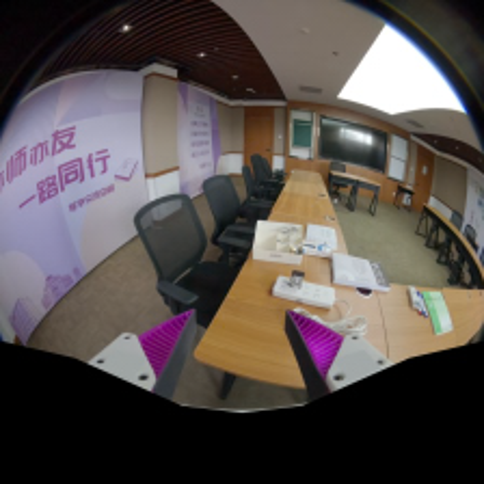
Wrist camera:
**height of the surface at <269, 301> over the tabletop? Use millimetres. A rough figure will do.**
0

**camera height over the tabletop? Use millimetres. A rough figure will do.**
490

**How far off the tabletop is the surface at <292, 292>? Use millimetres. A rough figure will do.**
29

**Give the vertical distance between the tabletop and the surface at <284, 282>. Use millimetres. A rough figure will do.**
27

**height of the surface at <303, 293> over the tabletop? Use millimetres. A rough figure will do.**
29

